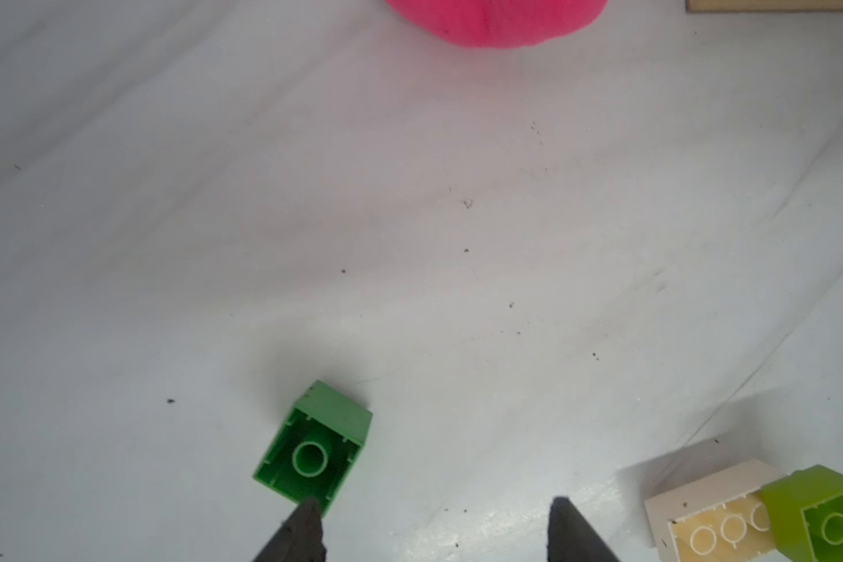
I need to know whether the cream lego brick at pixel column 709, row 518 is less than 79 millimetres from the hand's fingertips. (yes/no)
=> no
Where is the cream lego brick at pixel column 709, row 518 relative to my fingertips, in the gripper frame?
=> It's 129 millimetres to the right, 80 millimetres down and 58 millimetres forward in the gripper's frame.
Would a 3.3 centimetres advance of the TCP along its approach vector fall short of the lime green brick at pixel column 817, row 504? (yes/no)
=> yes
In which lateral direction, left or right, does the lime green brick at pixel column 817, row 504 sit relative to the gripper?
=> That's right.
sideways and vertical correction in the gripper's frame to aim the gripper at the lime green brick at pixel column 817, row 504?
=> The alignment correction needed for the lime green brick at pixel column 817, row 504 in the gripper frame is 164 millimetres to the right and 60 millimetres down.
